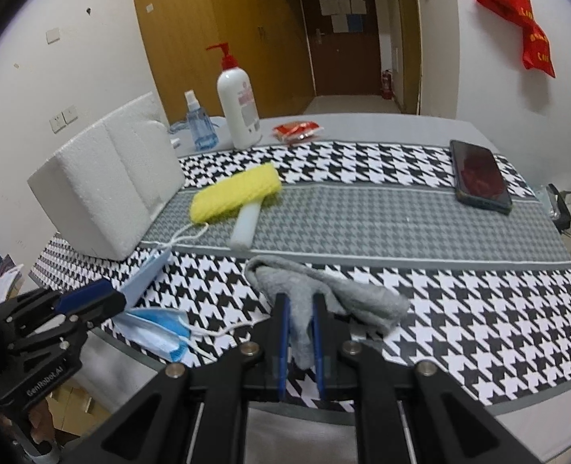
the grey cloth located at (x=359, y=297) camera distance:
0.14 meters
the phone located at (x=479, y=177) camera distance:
0.23 meters
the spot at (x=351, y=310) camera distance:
0.15 meters
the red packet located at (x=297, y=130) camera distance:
0.38 meters
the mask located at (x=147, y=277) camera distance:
0.21 meters
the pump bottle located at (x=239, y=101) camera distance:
0.35 meters
